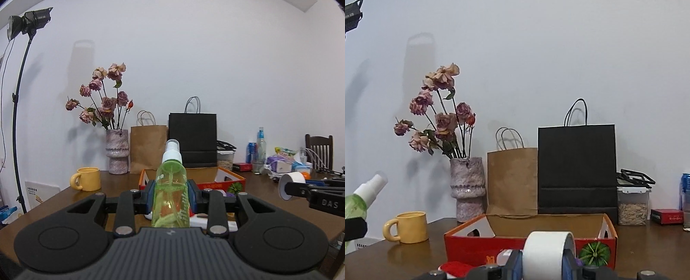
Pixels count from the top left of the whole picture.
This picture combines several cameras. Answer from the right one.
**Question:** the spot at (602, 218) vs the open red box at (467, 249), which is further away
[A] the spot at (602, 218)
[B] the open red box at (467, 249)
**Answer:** A

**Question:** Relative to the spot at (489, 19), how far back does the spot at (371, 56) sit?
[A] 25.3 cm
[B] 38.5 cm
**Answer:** A

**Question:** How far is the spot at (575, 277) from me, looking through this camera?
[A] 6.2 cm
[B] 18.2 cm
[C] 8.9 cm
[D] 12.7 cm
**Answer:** C

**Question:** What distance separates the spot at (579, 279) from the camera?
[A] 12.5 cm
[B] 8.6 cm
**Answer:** B

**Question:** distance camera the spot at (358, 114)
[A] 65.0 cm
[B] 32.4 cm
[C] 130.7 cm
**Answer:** C

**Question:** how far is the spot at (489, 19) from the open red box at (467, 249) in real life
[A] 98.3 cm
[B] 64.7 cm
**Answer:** A

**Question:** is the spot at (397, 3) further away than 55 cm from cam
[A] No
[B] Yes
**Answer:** B

